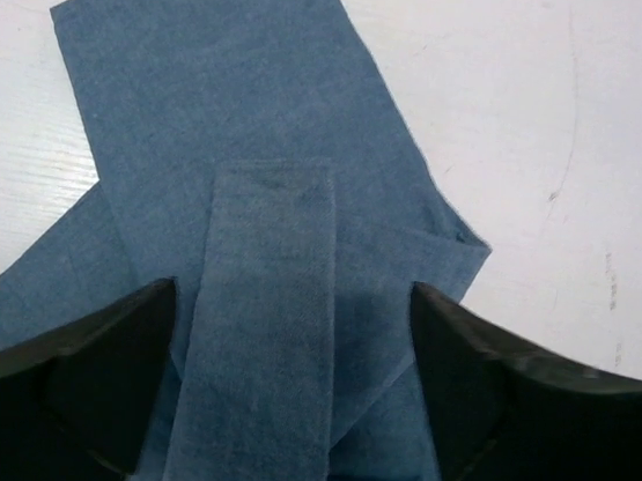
real distance the spot at (x=178, y=38) to the spot at (x=312, y=467): 19.4 cm
depth order the spot at (x=209, y=160) vs the spot at (x=312, y=467) - farther: The spot at (x=209, y=160)
estimated depth of the spot at (x=79, y=275): 20.3 cm
the spot at (x=206, y=172) vs the spot at (x=598, y=331) farther: The spot at (x=598, y=331)
straight-line distance the spot at (x=206, y=172) to the spot at (x=178, y=187): 1.5 cm
depth to the spot at (x=178, y=187): 20.8 cm
